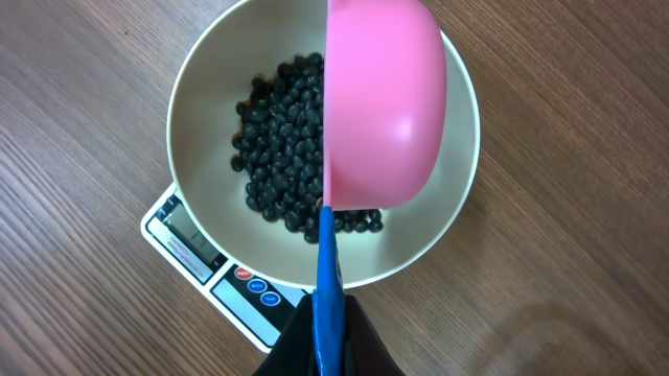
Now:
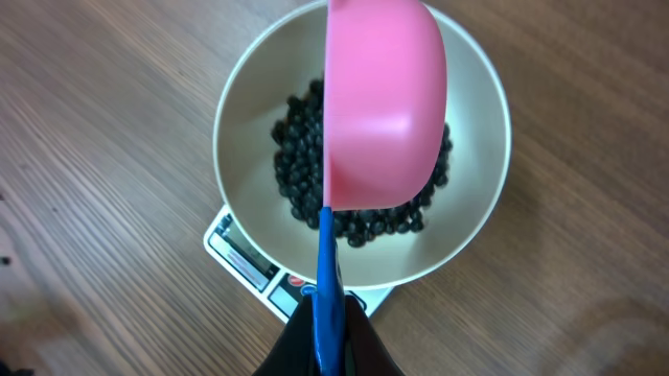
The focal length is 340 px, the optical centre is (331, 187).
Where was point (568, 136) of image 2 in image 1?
[516, 150]
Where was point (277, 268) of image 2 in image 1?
[224, 260]
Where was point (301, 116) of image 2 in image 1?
[266, 100]
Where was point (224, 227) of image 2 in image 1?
[166, 211]
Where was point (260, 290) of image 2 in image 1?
[202, 282]
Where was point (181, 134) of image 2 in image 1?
[121, 102]
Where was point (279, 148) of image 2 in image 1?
[239, 131]
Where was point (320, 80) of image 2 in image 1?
[290, 66]
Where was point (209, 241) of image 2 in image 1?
[147, 226]
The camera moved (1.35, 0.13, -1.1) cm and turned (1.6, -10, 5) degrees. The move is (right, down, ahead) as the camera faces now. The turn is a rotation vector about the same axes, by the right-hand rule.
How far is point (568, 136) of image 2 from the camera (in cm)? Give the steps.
Same point in image 1: (516, 150)
Lens distortion: small
Without the rotation = (516, 150) rotated by (-1.6, 10, -5) degrees = (597, 135)
Shift in x = 597 − 568 = 29 px
Pixels from centre = 597 − 331 = 266 px
Depth = (focal length × move right − pixels from centre × move ahead) / shift = (340 × 1.35 − 266 × (-1.1)) / 29 = (459 − (-292.6)) / 29 = 751.6 / 29 = 25.9 cm
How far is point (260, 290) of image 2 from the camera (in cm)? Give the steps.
Same point in image 1: (202, 282)
Lens distortion: small
Without the rotation = (202, 282) rotated by (-1.6, 10, -5) degrees = (274, 296)
Shift in x = 274 − 260 = 14 px
Pixels from centre = 274 − 331 = -57 px
Depth = (focal length × move right − pixels from centre × move ahead) / shift = (340 × 1.35 − (-57) × (-1.1)) / 14 = (459 − 62.7) / 14 = 396.3 / 14 = 28.3 cm
